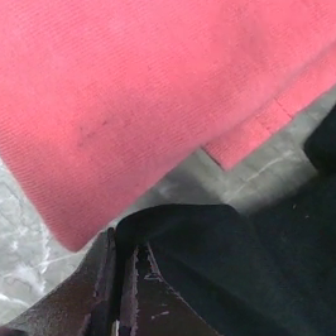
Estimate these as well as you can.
Question: How far away from the viewer does the salmon-red shirt near column 186, row 20 sit?
(A) 6 cm
(B) 26 cm
(C) 16 cm
(D) 10 cm
Answer: D

Question: How much distance lies between pixel column 96, row 281 and the salmon-red shirt near column 186, row 20, point to point?
(A) 9 cm
(B) 6 cm
Answer: B

Question: Find the depth of pixel column 252, row 33.
(A) 10 cm
(B) 5 cm
Answer: A

Question: camera to pixel column 303, row 170 longer than camera to pixel column 122, row 52?
(A) Yes
(B) No
Answer: A

Question: Okay, pixel column 74, row 87 versus pixel column 210, row 274: which one's closer to the camera?
(A) pixel column 210, row 274
(B) pixel column 74, row 87
Answer: B

